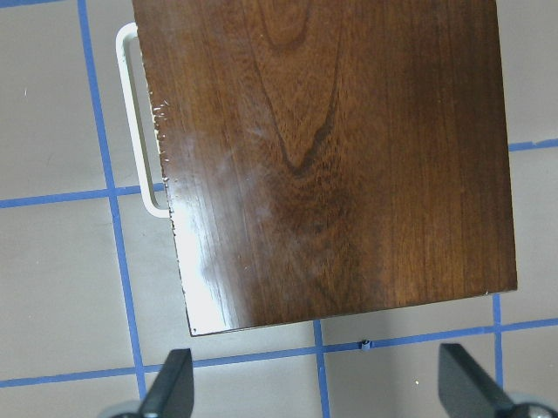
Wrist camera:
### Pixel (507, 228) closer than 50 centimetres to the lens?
yes

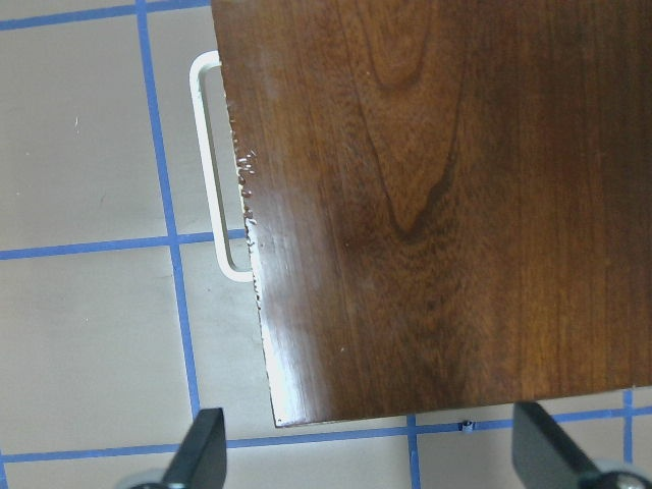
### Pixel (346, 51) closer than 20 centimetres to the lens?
no

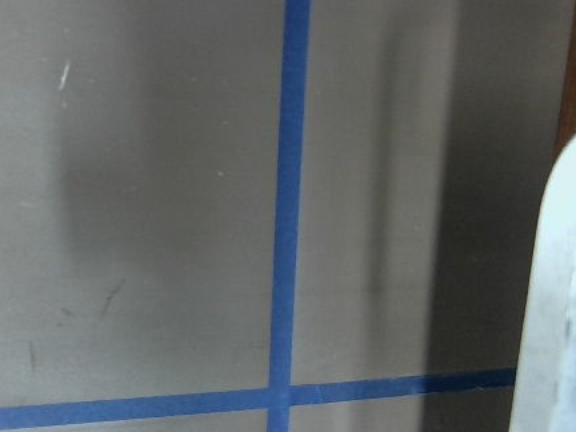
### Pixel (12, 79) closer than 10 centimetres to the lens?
no

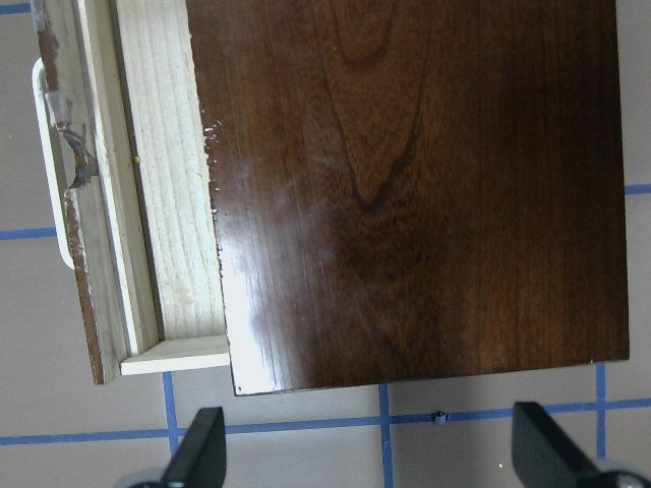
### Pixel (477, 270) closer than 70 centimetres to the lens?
yes

